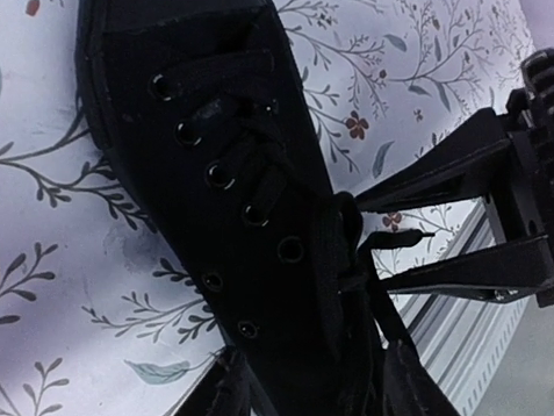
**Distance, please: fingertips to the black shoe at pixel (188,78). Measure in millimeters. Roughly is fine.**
about 89 mm

